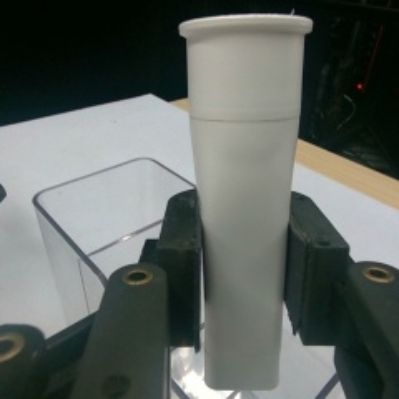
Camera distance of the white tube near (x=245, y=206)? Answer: 8 centimetres
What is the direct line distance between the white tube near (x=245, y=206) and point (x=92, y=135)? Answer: 41 centimetres
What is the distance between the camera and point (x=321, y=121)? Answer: 203 centimetres
